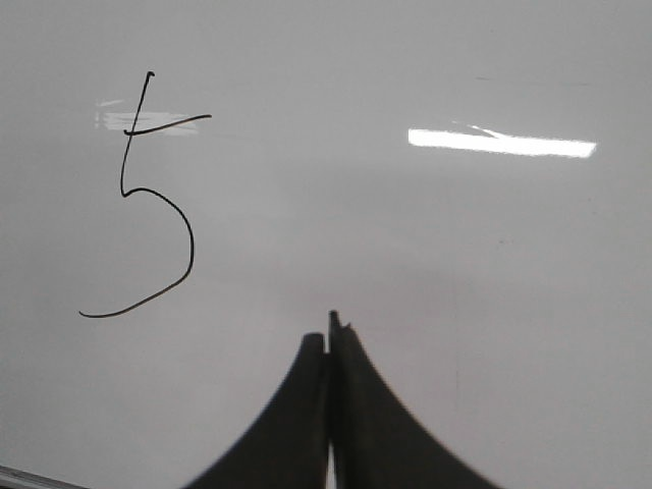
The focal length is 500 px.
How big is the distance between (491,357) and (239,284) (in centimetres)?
18.3

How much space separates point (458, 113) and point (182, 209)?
8.13 inches

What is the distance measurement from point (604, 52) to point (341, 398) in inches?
11.70

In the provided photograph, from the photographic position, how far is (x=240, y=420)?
387 mm

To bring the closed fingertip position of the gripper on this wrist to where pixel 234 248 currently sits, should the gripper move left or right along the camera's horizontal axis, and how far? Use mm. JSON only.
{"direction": "left", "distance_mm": 68}

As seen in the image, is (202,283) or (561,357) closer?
(561,357)

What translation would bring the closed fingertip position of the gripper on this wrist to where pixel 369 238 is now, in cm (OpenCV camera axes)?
(2.9, -2.8, 22.7)

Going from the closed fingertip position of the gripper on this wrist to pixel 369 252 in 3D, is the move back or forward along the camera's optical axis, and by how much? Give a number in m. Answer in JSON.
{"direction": "forward", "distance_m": 0.229}

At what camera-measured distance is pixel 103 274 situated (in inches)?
15.63

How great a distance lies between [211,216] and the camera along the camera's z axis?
37.0cm

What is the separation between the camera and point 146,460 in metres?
0.412

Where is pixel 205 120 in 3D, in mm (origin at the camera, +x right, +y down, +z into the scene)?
(-84, -80, 361)

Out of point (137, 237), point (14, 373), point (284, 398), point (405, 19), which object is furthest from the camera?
point (14, 373)

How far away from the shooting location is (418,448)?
0.069 meters

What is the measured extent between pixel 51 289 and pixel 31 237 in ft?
0.147

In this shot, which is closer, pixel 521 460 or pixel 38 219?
pixel 521 460

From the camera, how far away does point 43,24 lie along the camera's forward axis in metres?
0.382

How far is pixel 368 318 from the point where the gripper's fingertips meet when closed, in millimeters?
238

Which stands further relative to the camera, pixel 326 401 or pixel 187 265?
pixel 187 265

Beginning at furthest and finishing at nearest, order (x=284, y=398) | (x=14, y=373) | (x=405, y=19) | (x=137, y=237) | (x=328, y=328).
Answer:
(x=14, y=373) > (x=137, y=237) > (x=328, y=328) > (x=405, y=19) > (x=284, y=398)

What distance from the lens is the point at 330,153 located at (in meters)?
0.343

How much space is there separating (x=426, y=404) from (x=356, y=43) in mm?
249

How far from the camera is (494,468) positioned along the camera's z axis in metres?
0.345

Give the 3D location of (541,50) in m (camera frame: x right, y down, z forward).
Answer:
(0.131, -0.109, 0.304)

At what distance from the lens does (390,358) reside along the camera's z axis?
1.153ft

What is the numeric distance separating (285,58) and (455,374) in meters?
0.243

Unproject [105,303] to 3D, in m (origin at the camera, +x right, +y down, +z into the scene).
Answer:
(-0.172, 0.056, 0.400)
